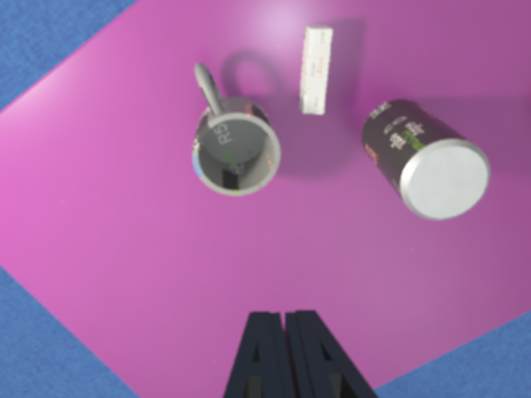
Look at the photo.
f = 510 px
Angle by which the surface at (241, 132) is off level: 0°
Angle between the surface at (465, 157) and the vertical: 89°
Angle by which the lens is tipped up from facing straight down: 26°
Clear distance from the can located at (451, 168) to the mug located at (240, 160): 8 centimeters
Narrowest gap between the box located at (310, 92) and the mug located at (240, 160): 3 centimeters
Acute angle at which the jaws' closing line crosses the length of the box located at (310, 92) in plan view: 87°
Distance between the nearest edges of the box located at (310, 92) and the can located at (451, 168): 5 centimeters
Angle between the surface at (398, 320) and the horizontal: 0°
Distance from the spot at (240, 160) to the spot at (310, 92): 10 centimeters
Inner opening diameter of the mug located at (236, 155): 7 centimeters
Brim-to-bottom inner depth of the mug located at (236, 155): 6 centimeters
